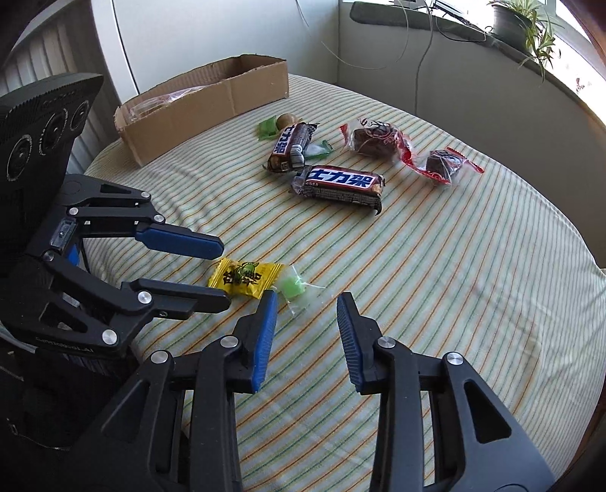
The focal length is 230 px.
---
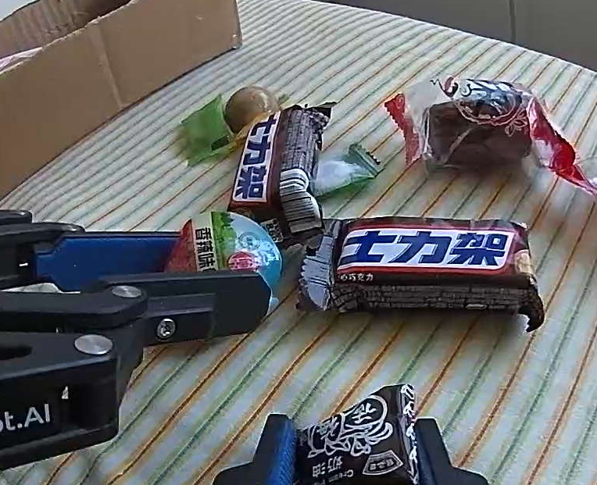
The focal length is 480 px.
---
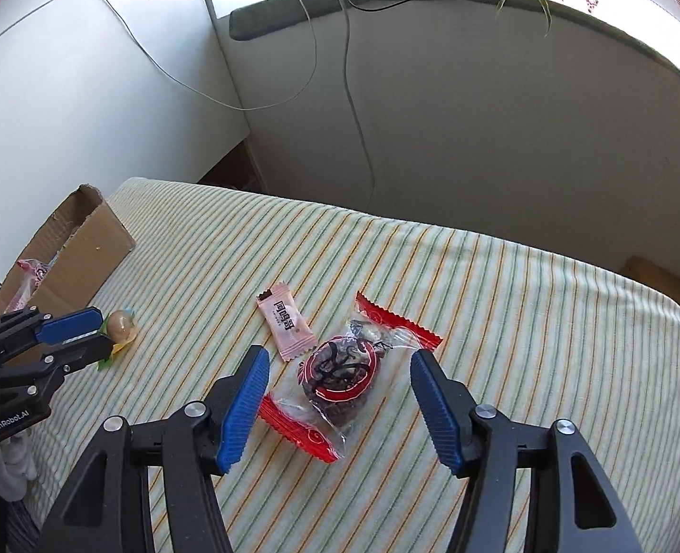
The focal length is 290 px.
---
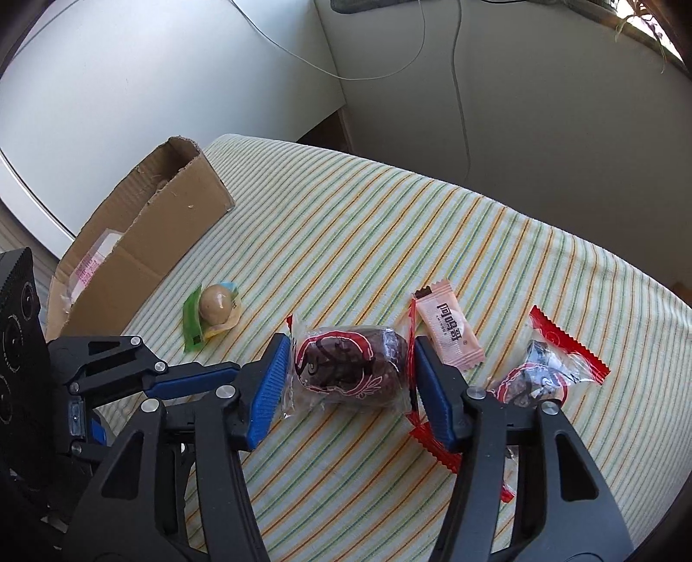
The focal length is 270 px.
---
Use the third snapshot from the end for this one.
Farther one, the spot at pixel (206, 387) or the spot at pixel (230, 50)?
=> The spot at pixel (230, 50).
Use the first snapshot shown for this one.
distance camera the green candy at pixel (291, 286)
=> 0.13 m.
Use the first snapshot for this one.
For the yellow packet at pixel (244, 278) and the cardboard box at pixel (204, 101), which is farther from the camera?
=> The cardboard box.
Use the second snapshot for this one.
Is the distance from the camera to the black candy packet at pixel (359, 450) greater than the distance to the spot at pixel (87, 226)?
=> Nope.
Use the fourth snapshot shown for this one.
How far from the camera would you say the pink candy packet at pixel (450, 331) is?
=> 0.12 m.
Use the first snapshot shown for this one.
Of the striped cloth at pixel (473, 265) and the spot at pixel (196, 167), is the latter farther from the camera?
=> Yep.
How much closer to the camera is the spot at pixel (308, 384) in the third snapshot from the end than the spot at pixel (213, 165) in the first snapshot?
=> 0.09 m.
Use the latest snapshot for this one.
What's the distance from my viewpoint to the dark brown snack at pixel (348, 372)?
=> 0.10 m.
